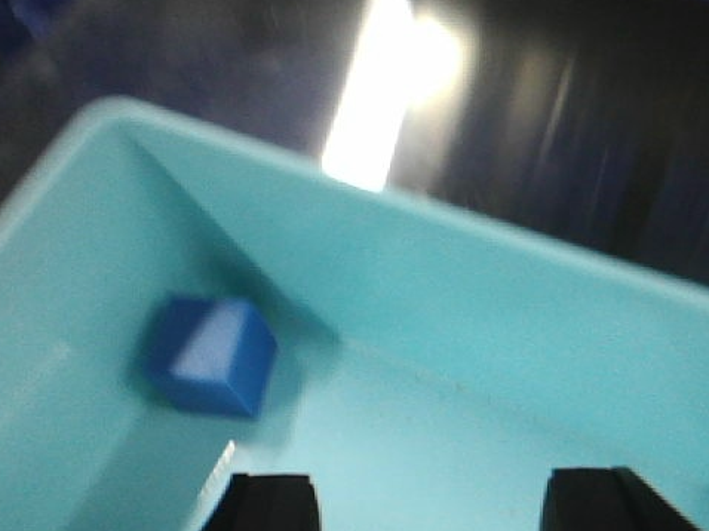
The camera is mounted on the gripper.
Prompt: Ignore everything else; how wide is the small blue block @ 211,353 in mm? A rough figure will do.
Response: Around 48 mm across.

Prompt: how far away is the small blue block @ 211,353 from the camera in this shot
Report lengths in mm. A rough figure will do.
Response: Around 283 mm.

